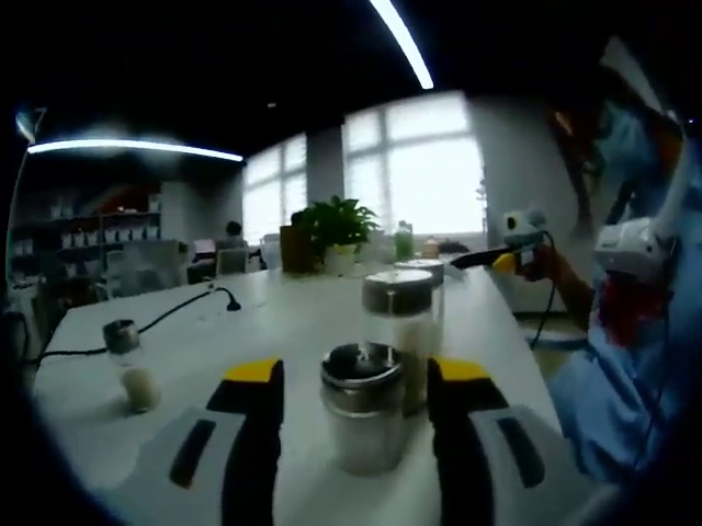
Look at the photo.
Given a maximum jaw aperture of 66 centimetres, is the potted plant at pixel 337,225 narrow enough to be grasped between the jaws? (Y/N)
Y
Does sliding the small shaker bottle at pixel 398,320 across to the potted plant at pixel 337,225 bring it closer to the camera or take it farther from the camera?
farther
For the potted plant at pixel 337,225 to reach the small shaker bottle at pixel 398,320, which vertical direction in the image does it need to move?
down
